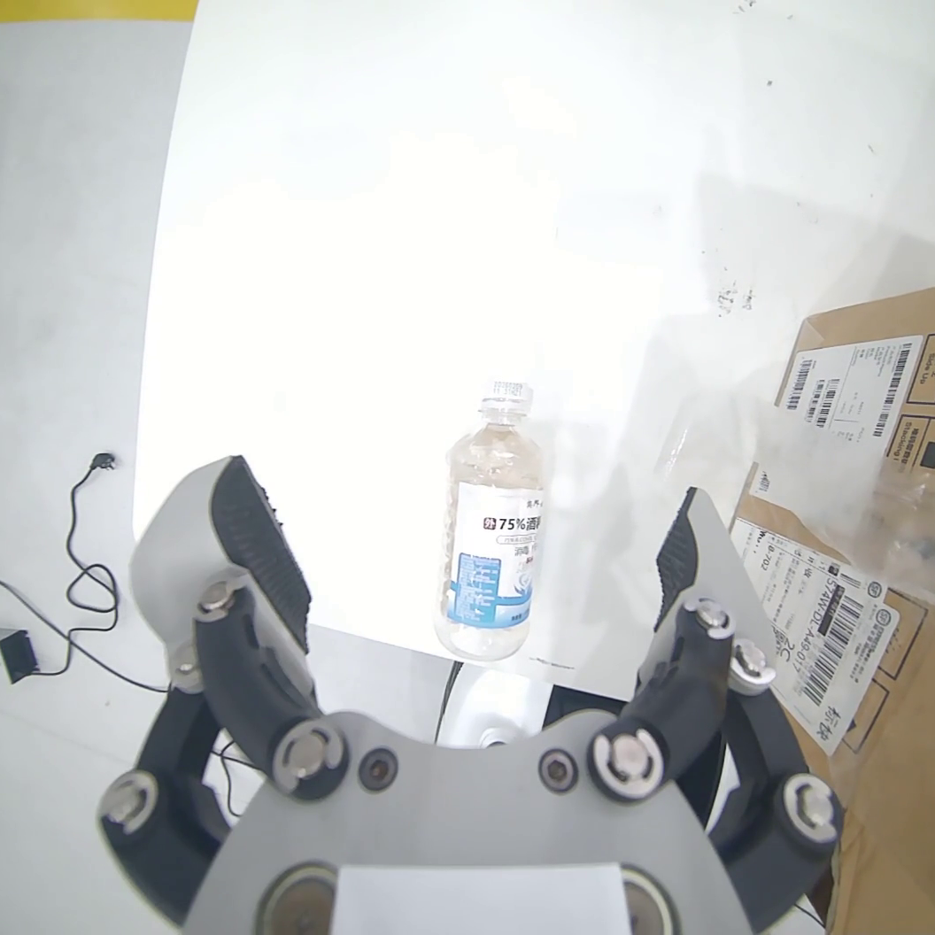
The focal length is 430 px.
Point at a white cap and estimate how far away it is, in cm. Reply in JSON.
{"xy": [501, 394], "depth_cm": 26.1}
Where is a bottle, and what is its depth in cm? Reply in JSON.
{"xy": [493, 517], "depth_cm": 25.4}
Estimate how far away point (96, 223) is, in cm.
90.9
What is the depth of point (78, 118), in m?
0.873
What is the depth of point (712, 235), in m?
0.274
